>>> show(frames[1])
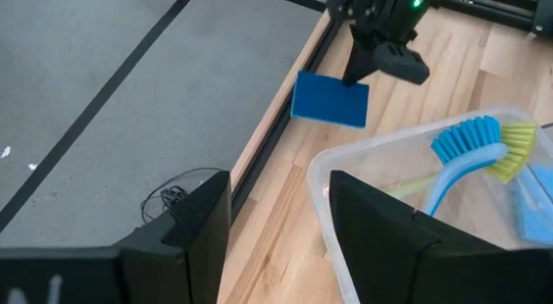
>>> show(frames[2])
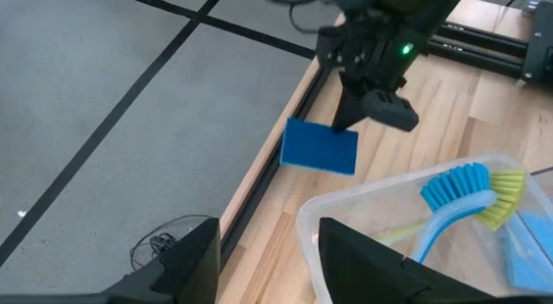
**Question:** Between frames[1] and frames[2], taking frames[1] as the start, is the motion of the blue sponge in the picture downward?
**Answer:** Yes

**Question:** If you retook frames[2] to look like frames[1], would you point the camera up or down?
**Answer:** Down

